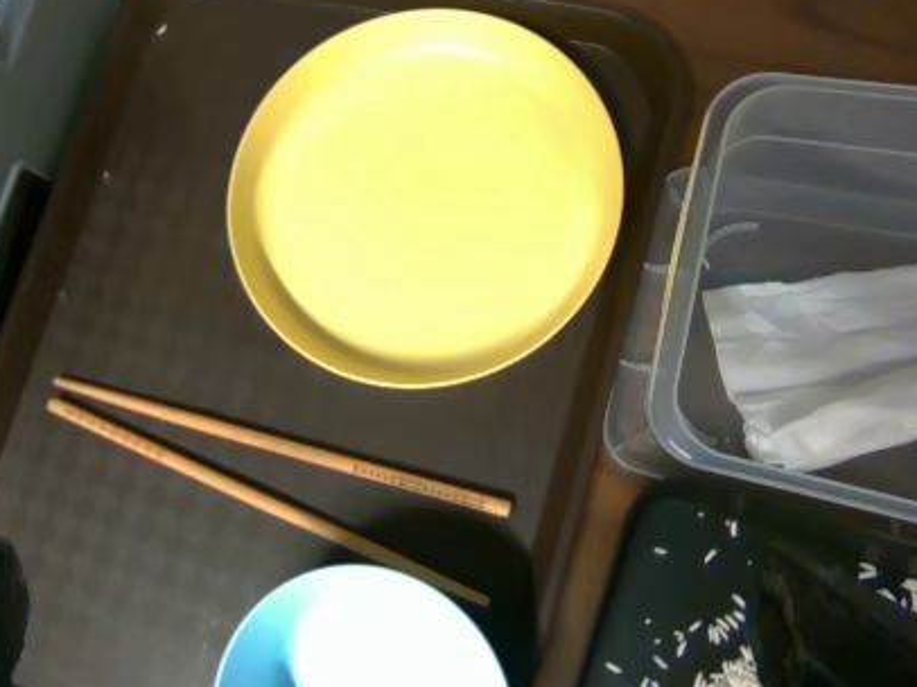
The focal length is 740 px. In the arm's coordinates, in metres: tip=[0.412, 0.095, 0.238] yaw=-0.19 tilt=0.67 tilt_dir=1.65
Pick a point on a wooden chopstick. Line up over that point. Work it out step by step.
Wooden chopstick: at (466, 498)
Where the gripper would land: (492, 529)
Gap right in the picture ≈ -0.012 m
Gap up in the picture ≈ 0.013 m
Picture right, in the arm's axes = (cos(yaw), sin(yaw)) = (cos(-0.19), sin(-0.19)) = (0.982, -0.189)
Picture up, in the arm's axes = (-sin(yaw), cos(yaw)) = (0.189, 0.982)
Move = gap right · picture right + gap up · picture up = -0.012 · (0.982, -0.189) + 0.013 · (0.189, 0.982) = (-0.009, 0.015) m
Target = tip + move = (0.412, 0.095) + (-0.009, 0.015) = (0.403, 0.110) m
Distance to move = √((-0.009)² + 0.015²) = 0.017 m
Lined up before the move (within 0.02 m)? 0.017 < 0.02, so yes
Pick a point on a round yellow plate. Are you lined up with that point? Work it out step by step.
Round yellow plate: at (425, 186)
Where the gripper would land: (492, 529)
Gap right in the picture ≈ -0.029 m
Gap up in the picture ≈ 0.163 m
Picture right, in the arm's axes = (cos(yaw), sin(yaw)) = (cos(-0.19), sin(-0.19)) = (0.982, -0.189)
Picture up, in the arm's axes = (-sin(yaw), cos(yaw)) = (0.189, 0.982)
Move = gap right · picture right + gap up · picture up = -0.029 · (0.982, -0.189) + 0.163 · (0.189, 0.982) = (0.002, 0.166) m
Target = tip + move = (0.412, 0.095) + (0.002, 0.166) = (0.414, 0.261) m
Distance to move = √(0.002² + 0.166²) = 0.166 m
Lined up (within 0.02 m)? 0.166 ≥ 0.02, so no
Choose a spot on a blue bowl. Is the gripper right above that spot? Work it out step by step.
Blue bowl: at (362, 665)
Where the gripper would land: (492, 529)
Gap right in the picture ≈ -0.058 m
Gap up in the picture ≈ -0.059 m
Picture right, in the arm's axes = (cos(yaw), sin(yaw)) = (cos(-0.19), sin(-0.19)) = (0.982, -0.189)
Picture up, in the arm's axes = (-sin(yaw), cos(yaw)) = (0.189, 0.982)
Move = gap right · picture right + gap up · picture up = -0.058 · (0.982, -0.189) + (-0.059) · (0.189, 0.982) = (-0.068, -0.047) m
Target = tip + move = (0.412, 0.095) + (-0.068, -0.047) = (0.344, 0.048) m
Distance to move = √((-0.068)² + (-0.047)²) = 0.083 m
Lined up (within 0.02 m)? 0.083 ≥ 0.02, so no
